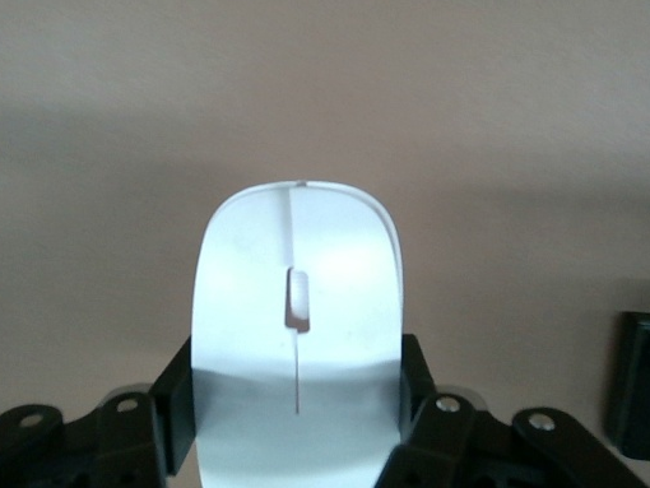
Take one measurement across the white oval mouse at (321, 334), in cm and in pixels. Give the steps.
Actual span ~ 5.5 cm
Edges: (191, 334), (400, 334)
Span in pixels = 400 - 191 = 209 px
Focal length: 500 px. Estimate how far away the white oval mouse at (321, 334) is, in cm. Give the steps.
Depth = focal length * actual span / span in pixels = 500 * 5.5 / 209 = 13.2 cm
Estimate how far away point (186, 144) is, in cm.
27.6
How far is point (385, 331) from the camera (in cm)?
12.8
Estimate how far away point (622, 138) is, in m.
0.269
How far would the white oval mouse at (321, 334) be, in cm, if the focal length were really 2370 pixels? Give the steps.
Depth = focal length * actual span / span in pixels = 2370 * 5.5 / 209 = 62.4 cm
